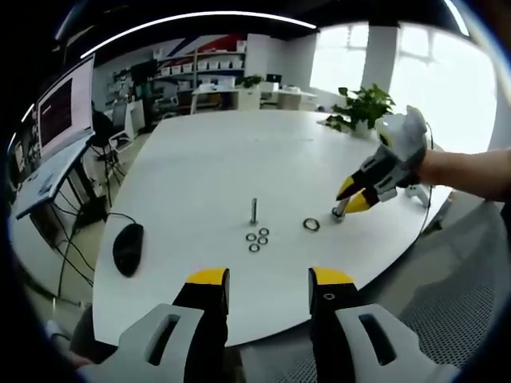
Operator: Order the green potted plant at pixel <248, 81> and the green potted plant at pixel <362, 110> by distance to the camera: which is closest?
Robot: the green potted plant at pixel <362, 110>
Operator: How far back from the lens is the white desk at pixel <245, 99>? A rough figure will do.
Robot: ~264 cm
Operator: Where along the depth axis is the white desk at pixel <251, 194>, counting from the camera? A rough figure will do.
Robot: ~40 cm
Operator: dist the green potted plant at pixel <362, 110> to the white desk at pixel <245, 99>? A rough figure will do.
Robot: ~241 cm
